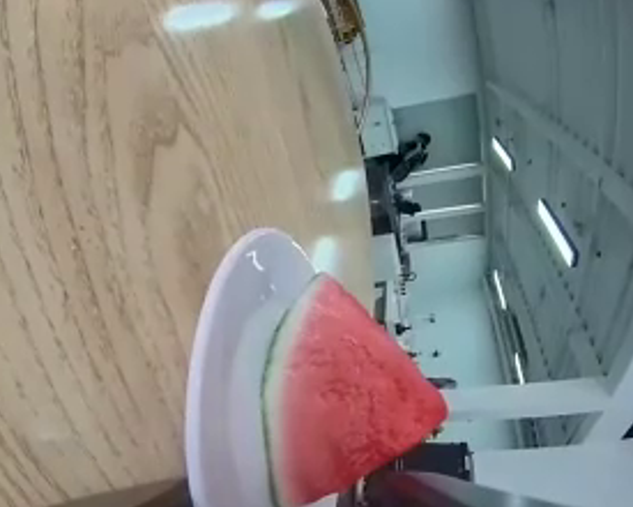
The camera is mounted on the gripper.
true distance the spot at pixel (624,300) to the spot at pixel (592,111) = 1.6 m.
the spot at pixel (608,280) observed depth = 2.6 m.
the spot at pixel (592,111) camera depth = 2.5 m.
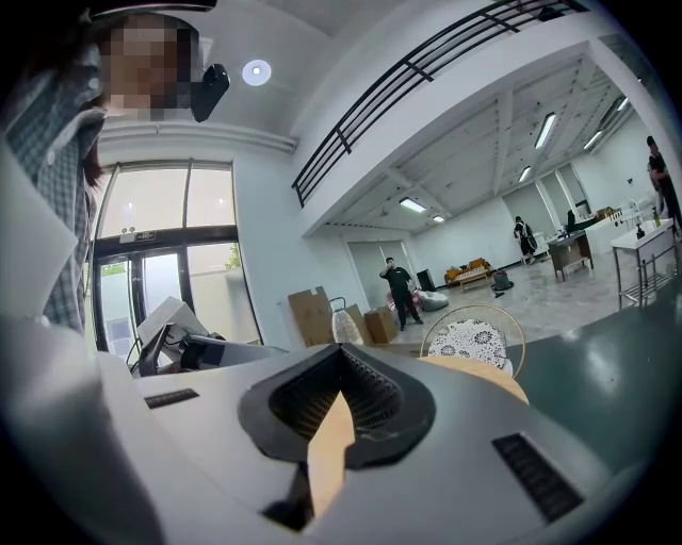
true distance the spot at pixel (373,234) to the spot at pixel (418,166) = 2.6 m.
the spot at pixel (323,201) observed depth = 2.5 m.
the spot at pixel (248,146) camera depth = 2.9 m.
